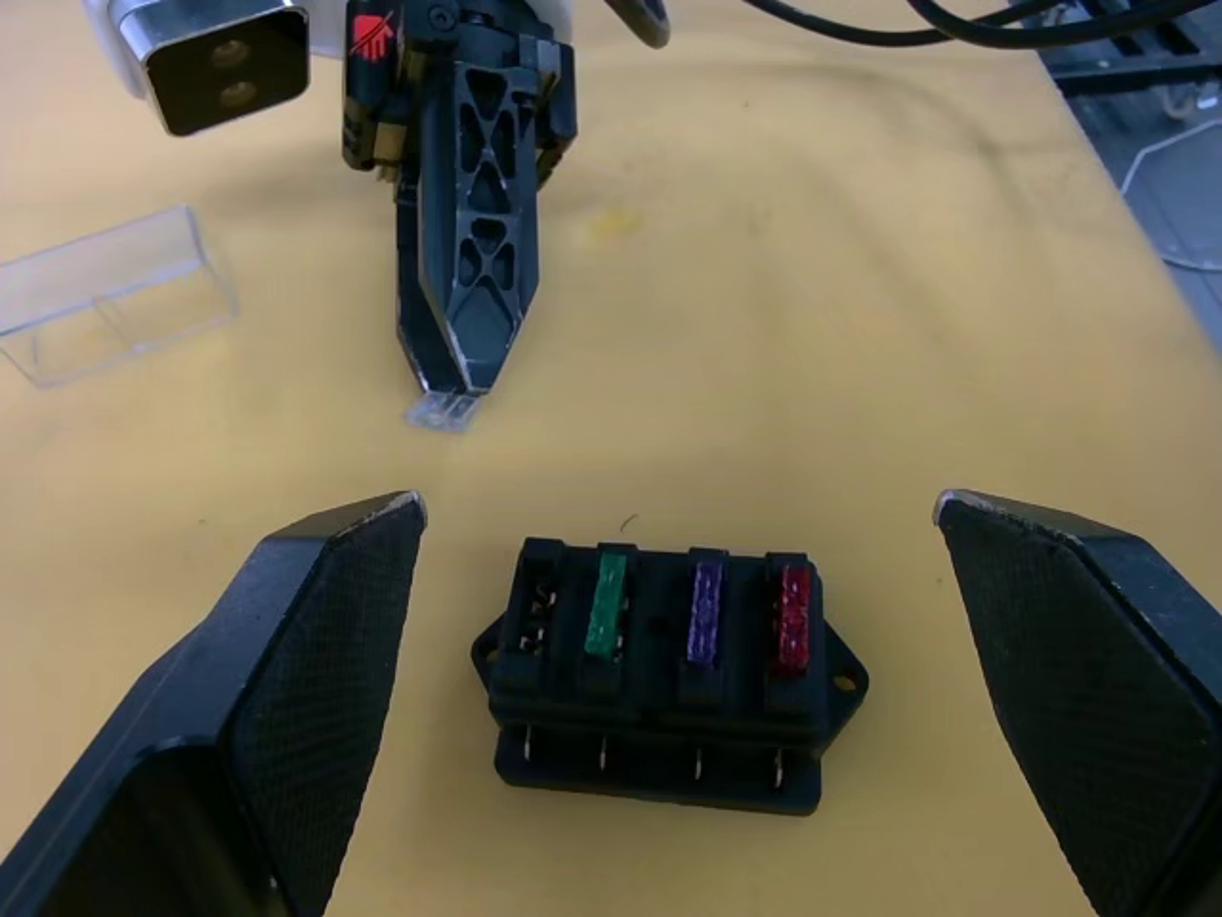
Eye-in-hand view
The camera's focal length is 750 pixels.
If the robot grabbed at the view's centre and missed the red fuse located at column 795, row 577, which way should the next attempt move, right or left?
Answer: right
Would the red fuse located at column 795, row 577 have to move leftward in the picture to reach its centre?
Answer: yes
